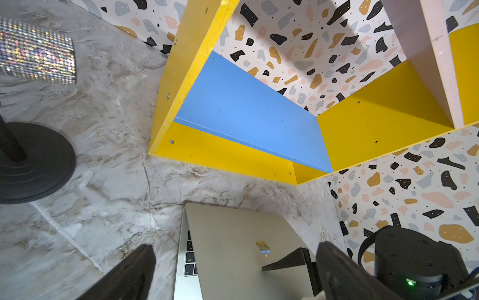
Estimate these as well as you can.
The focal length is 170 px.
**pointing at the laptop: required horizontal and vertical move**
23 mm left and 178 mm down

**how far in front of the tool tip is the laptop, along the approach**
112 mm

